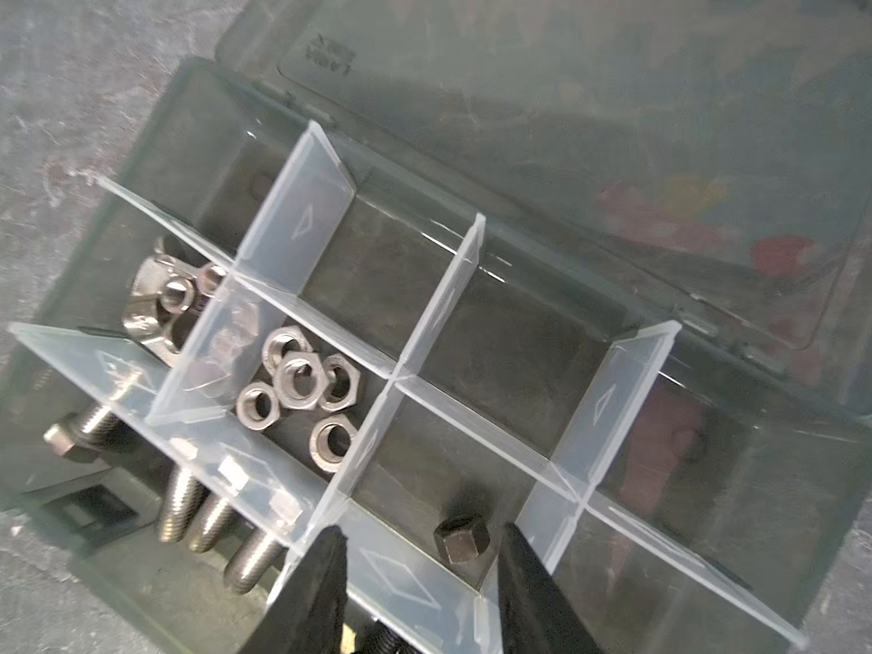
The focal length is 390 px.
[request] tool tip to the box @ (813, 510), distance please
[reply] Approximately 5.5 inches.
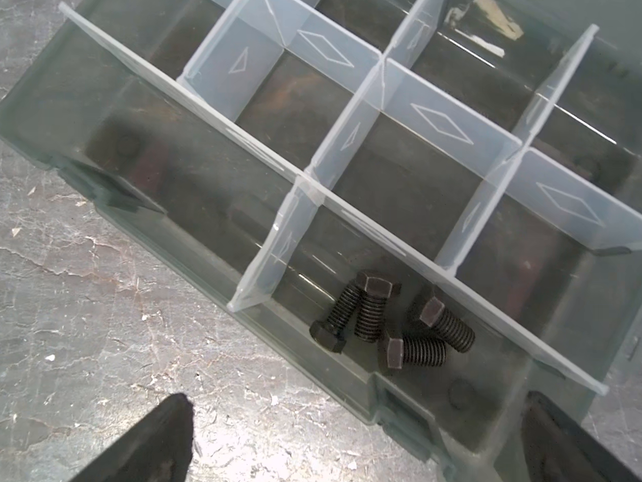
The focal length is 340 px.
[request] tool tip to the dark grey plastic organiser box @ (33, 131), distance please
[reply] Approximately 8.3 inches.
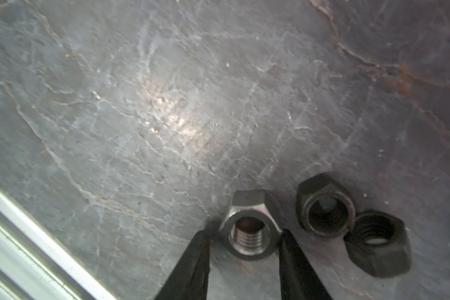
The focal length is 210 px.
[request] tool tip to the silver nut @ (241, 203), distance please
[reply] Approximately 0.9 inches.
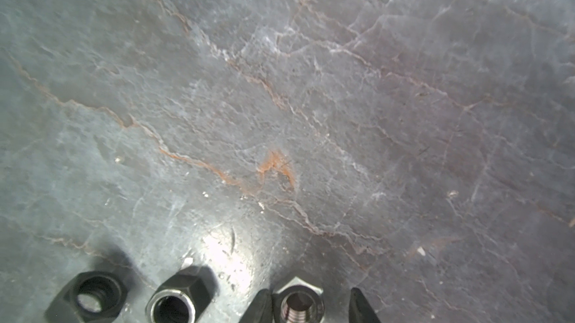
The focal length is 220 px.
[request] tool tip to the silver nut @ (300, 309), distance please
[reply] Approximately 0.4 inches.
